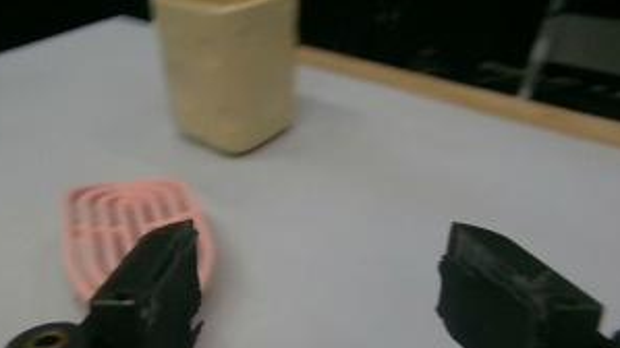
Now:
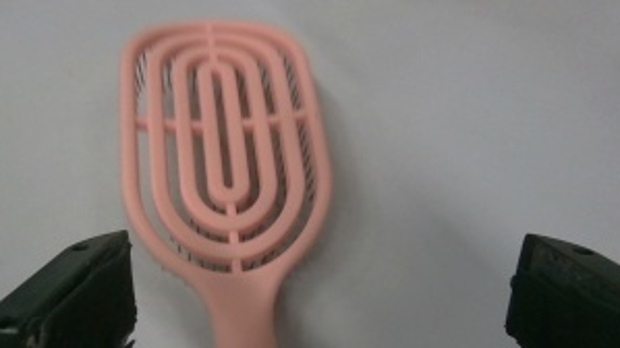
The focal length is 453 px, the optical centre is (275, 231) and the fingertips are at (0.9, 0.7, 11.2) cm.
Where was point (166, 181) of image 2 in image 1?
[98, 263]
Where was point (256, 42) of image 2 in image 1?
[155, 186]
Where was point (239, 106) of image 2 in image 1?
[145, 218]
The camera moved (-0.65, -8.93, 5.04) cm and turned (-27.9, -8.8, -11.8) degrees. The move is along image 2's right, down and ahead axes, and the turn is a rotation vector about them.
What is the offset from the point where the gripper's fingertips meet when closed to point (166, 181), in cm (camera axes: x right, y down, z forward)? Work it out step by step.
Same point in image 1: (98, 263)
Lens distortion: small
With the camera's turn undone = (98, 263) rotated by (27.9, 8.8, 11.8) degrees = (182, 2)
Parallax in y = 2 - 181 = -179 px
Pixels from centre = 2 - 231 = -229 px
Depth = (focal length × move down - pixels from centre × move ahead) / parallax = (453 × (-8.93) - (-229) × 5.04) / (-179) = (-4045.29 - (-1154.16)) / (-179) = -2891.13 / (-179) = 16.2 cm
Right of the camera = (x - centre x) × depth / focal length = (166 - 275) × 16.2 / 453 = -3.9 cm
Down from the camera = (y - centre y) × depth / focal length = (181 - 231) × 16.2 / 453 = -1.8 cm
Offset = (right, down, depth) - fingertips = (-3.9, -1.8, 16.2) - (0.9, 0.7, 11.2) = (-4.8, -2.5, 5.0) cm
If I closed now, would that point be between the fingertips? no
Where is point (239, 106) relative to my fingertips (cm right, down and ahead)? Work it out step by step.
Same point in image 1: (145, 218)
Lens distortion: small
With the camera's turn undone = (145, 218) rotated by (27.9, 8.8, 11.8) degrees = (235, -44)
Parallax in y = -44 - 106 = -150 px
Pixels from centre = -44 - 231 = -275 px
Depth = (focal length × move down - pixels from centre × move ahead) / parallax = (453 × (-8.93) - (-275) × 5.04) / (-150) = (-4045.29 - (-1386)) / (-150) = -2659.29 / (-150) = 17.7 cm
Right of the camera = (x - centre x) × depth / focal length = (239 - 275) × 17.7 / 453 = -1.4 cm
Down from the camera = (y - centre y) × depth / focal length = (106 - 231) × 17.7 / 453 = -4.9 cm
Offset = (right, down, depth) - fingertips = (-1.4, -4.9, 17.7) - (0.9, 0.7, 11.2) = (-2.3, -5.6, 6.5) cm
If I closed now, would that point be between the fingertips? no
